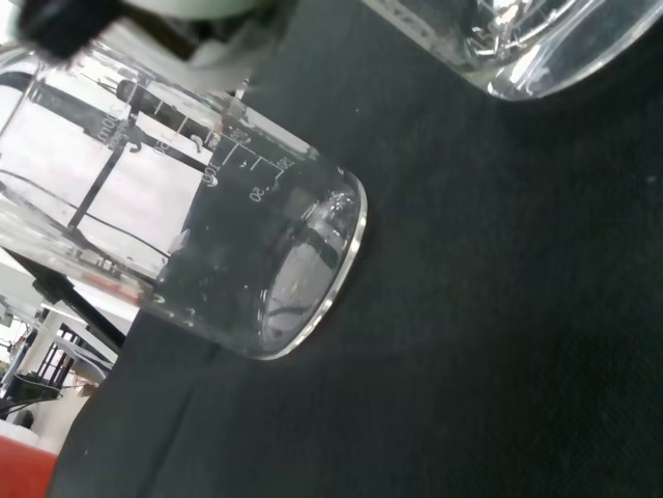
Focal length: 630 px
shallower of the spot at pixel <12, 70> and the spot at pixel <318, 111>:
spot at pixel <12, 70>
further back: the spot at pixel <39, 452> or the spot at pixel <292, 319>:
spot at pixel <39, 452>
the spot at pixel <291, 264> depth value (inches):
6.7
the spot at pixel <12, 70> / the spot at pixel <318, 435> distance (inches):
4.1
